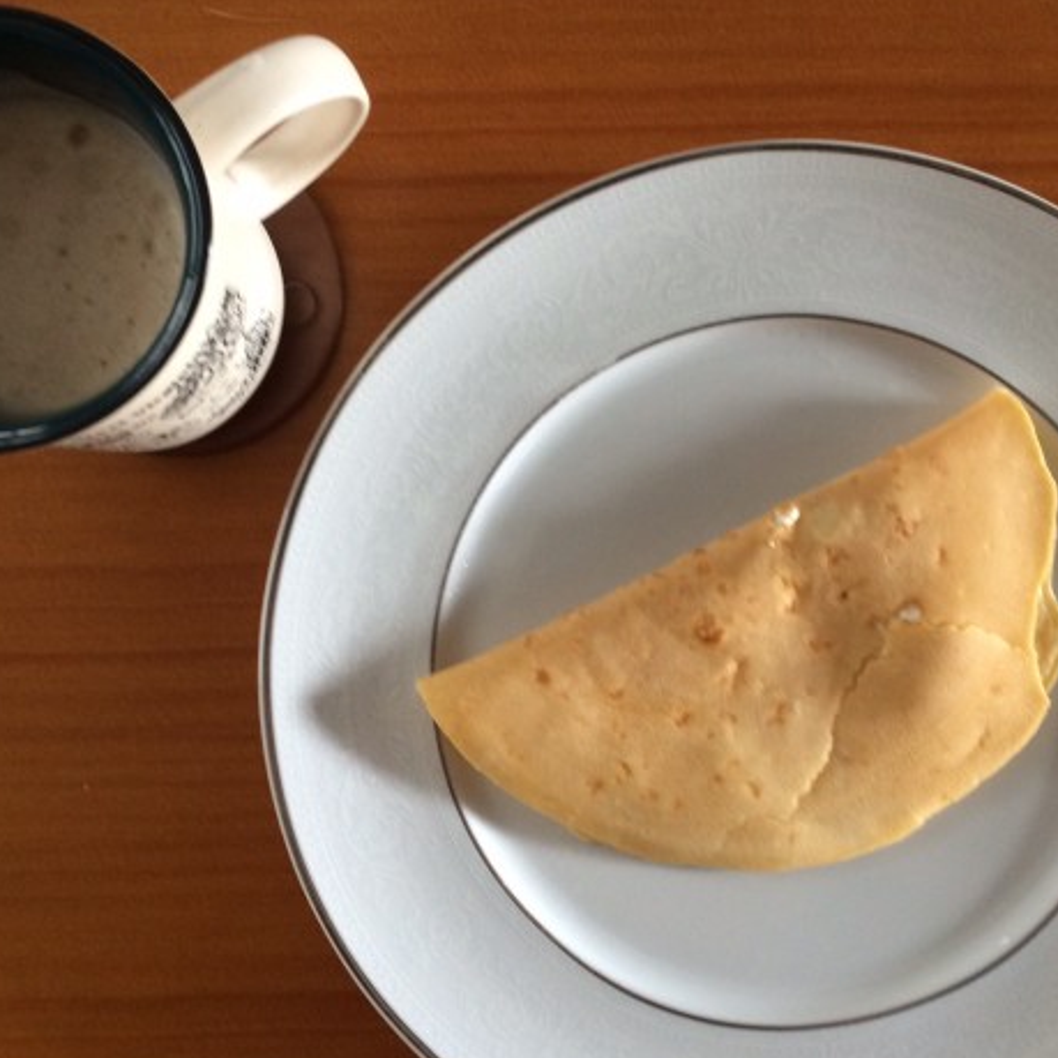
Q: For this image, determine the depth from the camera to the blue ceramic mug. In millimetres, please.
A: 391
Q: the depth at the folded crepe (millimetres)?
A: 431
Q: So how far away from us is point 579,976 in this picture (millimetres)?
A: 432
